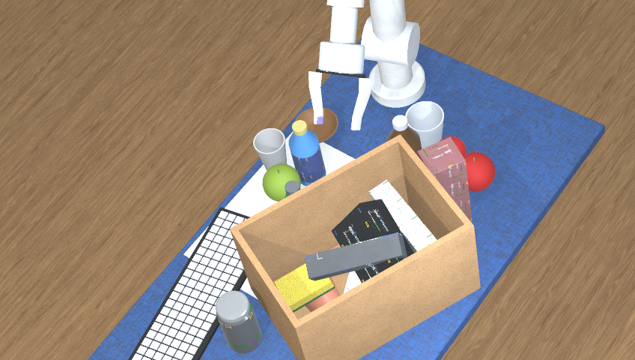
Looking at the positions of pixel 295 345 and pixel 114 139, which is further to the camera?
pixel 114 139

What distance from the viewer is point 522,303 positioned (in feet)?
11.981

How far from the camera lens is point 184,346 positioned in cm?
277.7

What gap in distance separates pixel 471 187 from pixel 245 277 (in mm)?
491

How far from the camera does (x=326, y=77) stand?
4.191 m

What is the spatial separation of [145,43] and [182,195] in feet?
2.000

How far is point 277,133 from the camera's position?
297.5 cm

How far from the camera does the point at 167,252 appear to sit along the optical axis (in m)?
3.911

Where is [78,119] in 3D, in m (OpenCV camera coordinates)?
(-0.717, -0.181, 4.240)

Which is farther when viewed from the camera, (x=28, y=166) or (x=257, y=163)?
(x=28, y=166)

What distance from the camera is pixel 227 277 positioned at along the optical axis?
2856 mm

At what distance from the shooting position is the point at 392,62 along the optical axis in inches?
116.64

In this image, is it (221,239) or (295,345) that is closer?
(295,345)

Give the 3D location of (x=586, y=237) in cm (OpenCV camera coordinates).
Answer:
(71.1, 15.1, 373.8)

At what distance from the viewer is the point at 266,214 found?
268.2cm

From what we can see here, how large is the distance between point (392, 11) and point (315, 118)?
0.300 m

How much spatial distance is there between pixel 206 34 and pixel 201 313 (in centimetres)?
170.6

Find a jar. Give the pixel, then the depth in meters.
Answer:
(238, 322), 2.673 meters

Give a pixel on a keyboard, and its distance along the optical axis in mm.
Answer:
(195, 296), 2841 mm
